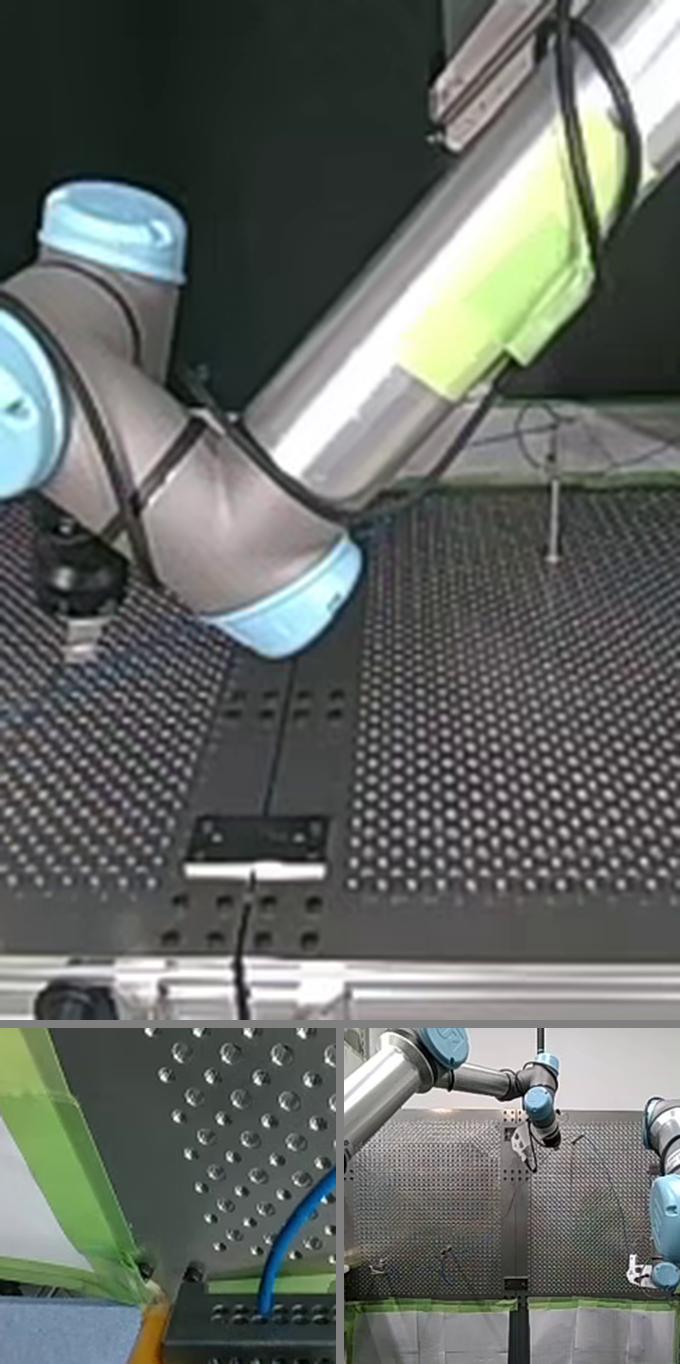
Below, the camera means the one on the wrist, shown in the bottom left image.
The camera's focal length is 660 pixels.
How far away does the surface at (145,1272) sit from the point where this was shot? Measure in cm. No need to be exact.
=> 38 centimeters.
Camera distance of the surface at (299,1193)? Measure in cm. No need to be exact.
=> 29 centimeters.
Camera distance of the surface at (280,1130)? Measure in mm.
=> 272 millimeters.
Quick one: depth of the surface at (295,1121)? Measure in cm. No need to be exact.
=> 27 centimeters.
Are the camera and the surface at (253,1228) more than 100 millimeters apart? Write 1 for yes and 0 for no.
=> 1
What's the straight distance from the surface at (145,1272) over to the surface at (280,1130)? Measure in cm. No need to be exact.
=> 14 centimeters.
